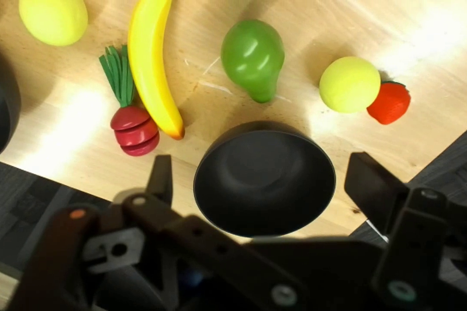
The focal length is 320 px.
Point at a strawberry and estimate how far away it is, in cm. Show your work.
Position in the image: (391, 103)
Edge pixels: (379, 122), (402, 84)
Apparent size = √((402 − 379)² + (122 − 84)²) = 44 px
Real size ≈ 4.7 cm
Depth = focal length × real size / apparent size = 320 × 4.7 / 44 = 34.2 cm
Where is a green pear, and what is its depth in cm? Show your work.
Position in the image: (253, 56)
Edge pixels: (243, 89), (261, 21)
Apparent size = √((261 − 243)² + (89 − 21)²) = 70 px
Real size ≈ 6.5 cm
Depth = focal length × real size / apparent size = 320 × 6.5 / 70 = 29.7 cm
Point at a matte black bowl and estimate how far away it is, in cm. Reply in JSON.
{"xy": [264, 185], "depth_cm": 44.3}
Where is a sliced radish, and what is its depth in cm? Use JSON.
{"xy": [135, 132], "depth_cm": 36.4}
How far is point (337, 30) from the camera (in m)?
0.34
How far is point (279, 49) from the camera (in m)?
0.30
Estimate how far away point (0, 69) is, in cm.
33.9
